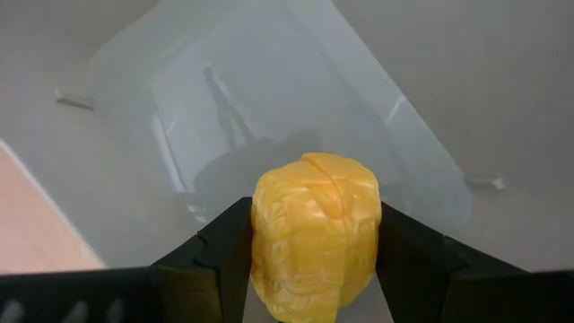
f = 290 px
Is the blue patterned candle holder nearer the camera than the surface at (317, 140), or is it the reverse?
I'd need a view that shows the blue patterned candle holder, and this one doesn't.

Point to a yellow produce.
(314, 235)

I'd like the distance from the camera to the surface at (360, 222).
8.3 centimetres.

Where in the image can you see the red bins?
I can't tell, because I don't see any red bins.

